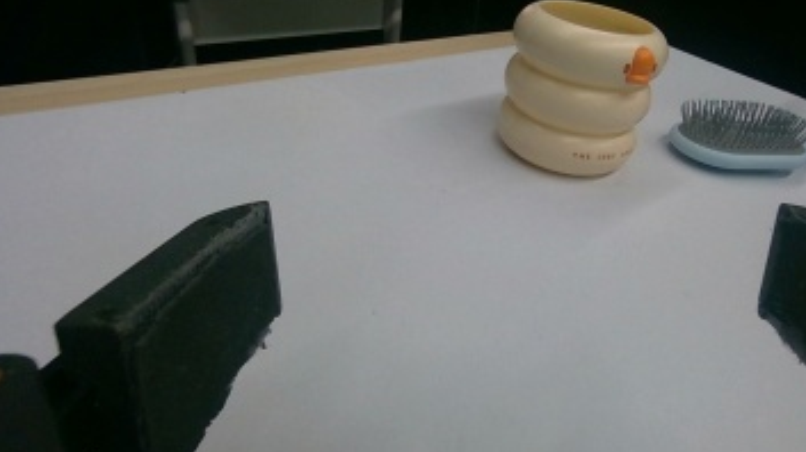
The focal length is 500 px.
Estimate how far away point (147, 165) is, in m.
0.28
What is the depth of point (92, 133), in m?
0.30
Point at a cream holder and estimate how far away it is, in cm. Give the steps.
Pixel: (583, 87)
Edge pixels: (508, 65), (646, 111)
Span in the image = √((646 - 508)² + (111 - 65)²) = 145 px
Real span ≈ 9.7 cm
Depth = focal length × real span / span in the image = 500 × 9.7 / 145 = 33.4 cm
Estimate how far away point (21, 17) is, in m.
1.08
